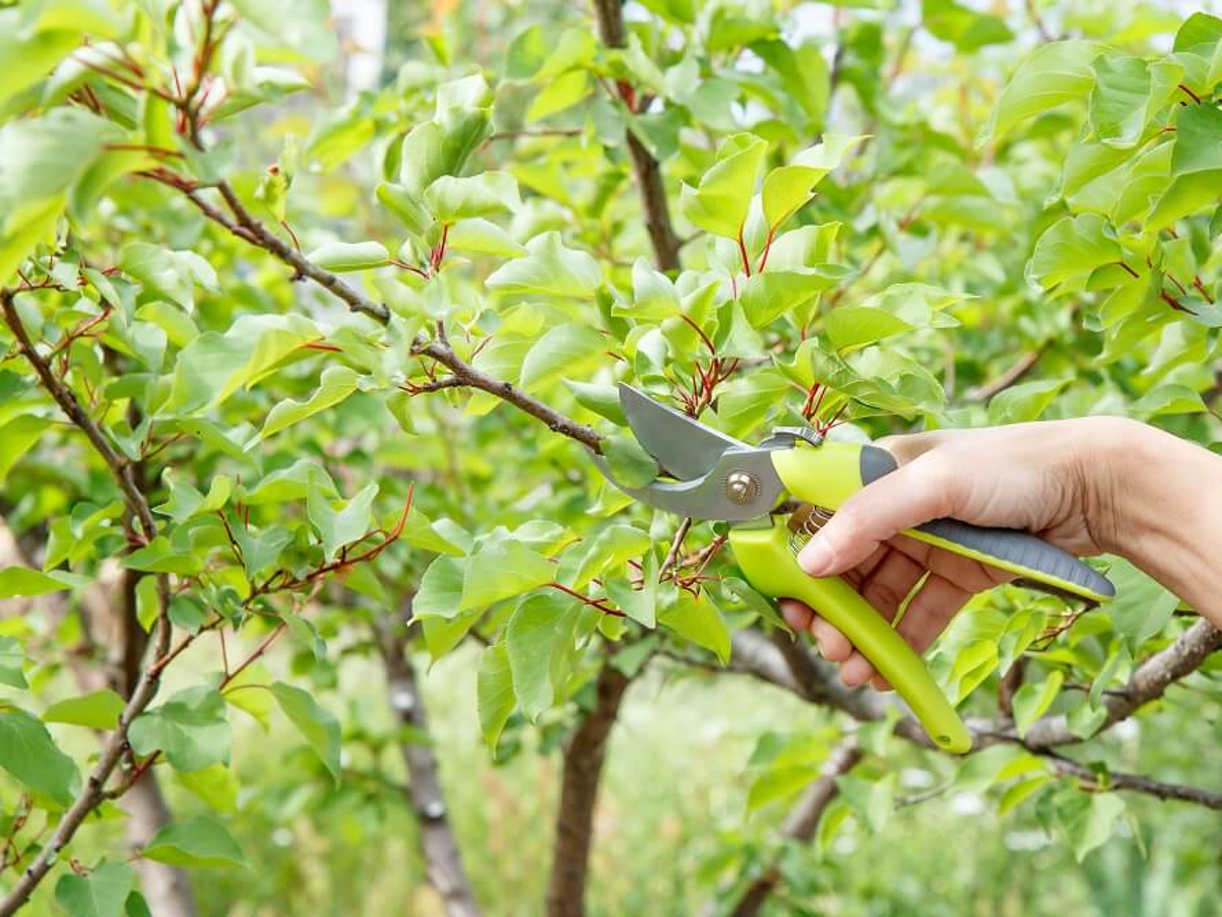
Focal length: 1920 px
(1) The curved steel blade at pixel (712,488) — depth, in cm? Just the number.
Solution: 74.7
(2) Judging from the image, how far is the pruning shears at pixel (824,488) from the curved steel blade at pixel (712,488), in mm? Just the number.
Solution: 44
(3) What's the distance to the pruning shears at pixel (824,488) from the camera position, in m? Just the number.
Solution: 0.751
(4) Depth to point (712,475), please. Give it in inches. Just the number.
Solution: 29.2
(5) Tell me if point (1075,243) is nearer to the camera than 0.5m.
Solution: no
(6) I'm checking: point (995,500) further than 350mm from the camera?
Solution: yes
